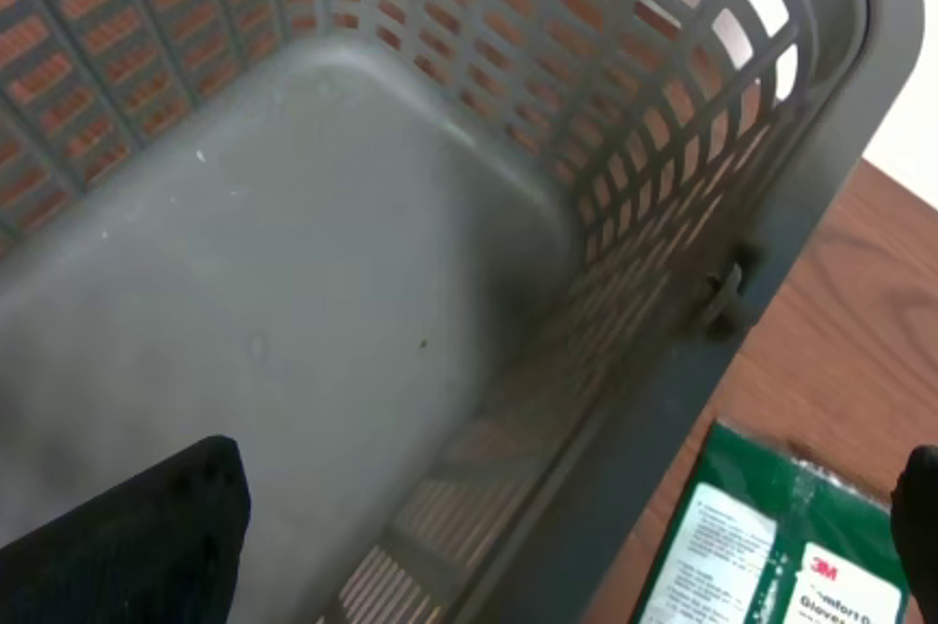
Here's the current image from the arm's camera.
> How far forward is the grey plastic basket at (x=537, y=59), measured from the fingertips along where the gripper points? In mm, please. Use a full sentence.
The remaining forward travel before the fingers are even with the grey plastic basket at (x=537, y=59) is 312 mm.
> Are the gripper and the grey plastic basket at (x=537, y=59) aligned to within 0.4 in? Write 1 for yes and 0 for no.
0
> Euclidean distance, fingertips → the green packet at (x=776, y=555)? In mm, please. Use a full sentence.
The green packet at (x=776, y=555) lies roughly 360 mm from the fingertips.
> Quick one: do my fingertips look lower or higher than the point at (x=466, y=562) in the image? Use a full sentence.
In the image, the fingertips appear higher than the point at (x=466, y=562).
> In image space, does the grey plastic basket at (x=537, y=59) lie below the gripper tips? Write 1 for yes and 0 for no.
0.
